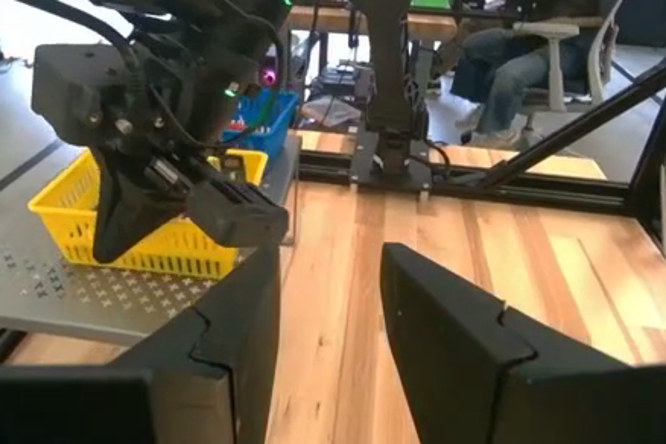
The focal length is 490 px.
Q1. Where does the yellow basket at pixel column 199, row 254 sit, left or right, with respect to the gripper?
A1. left

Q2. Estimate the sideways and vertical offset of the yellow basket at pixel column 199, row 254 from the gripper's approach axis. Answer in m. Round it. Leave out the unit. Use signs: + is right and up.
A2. (-0.08, -0.11)

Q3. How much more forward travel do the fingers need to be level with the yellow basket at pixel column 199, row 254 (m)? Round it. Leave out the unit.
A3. 0.21

